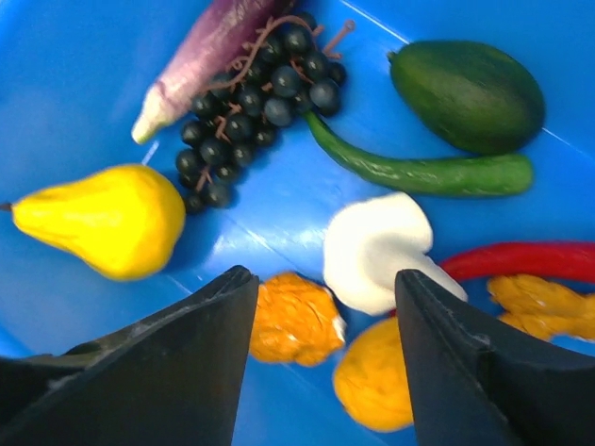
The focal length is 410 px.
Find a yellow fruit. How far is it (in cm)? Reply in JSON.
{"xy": [108, 217], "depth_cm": 23.7}
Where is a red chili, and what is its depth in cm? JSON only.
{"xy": [594, 263], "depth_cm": 23.8}
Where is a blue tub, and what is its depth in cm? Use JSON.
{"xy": [50, 65], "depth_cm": 21.1}
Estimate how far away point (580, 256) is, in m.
0.240
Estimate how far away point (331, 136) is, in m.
0.269
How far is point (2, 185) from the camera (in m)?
0.225
